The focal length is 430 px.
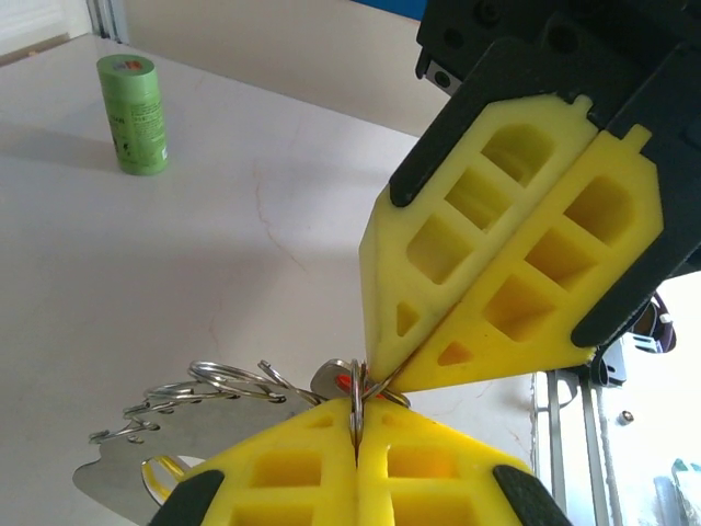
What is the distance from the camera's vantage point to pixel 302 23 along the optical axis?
0.648 meters

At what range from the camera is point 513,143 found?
8.3 cm

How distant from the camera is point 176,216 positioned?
1.379ft

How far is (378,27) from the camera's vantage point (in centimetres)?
62.3

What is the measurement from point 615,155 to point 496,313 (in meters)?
0.037

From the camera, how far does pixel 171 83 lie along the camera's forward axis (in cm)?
60.2

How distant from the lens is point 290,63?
691 millimetres

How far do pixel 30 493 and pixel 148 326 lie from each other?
123mm

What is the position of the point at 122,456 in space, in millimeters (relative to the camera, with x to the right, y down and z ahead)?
(-71, 60, 131)

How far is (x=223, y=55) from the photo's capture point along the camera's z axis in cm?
71.5

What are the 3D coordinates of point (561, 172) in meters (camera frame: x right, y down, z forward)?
(0.038, -0.016, 0.078)

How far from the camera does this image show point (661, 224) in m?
0.076

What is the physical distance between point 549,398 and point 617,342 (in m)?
0.102

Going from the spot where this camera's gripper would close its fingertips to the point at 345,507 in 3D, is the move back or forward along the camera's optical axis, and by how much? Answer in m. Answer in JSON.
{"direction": "back", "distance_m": 0.036}

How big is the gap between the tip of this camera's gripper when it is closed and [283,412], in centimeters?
2.3

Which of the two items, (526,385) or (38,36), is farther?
(38,36)

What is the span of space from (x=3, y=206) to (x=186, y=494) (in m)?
0.449

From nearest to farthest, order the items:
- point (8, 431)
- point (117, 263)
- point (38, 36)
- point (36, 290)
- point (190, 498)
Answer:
point (190, 498)
point (8, 431)
point (36, 290)
point (117, 263)
point (38, 36)

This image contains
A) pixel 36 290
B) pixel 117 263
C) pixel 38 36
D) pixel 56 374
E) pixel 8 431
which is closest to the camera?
pixel 8 431

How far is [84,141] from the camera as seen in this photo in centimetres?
47.6

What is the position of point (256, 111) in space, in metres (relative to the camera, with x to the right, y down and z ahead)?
(-0.130, -0.208, 0.590)

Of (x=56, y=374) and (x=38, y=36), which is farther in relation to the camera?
(x=38, y=36)

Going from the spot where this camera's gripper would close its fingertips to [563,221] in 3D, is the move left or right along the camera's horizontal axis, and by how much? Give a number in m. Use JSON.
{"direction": "right", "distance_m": 0.037}

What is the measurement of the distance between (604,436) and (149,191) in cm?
46.8

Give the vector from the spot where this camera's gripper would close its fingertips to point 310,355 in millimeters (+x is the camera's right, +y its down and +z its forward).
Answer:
(-34, 38, 246)

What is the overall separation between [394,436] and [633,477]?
341 mm

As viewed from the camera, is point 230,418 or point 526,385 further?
point 526,385
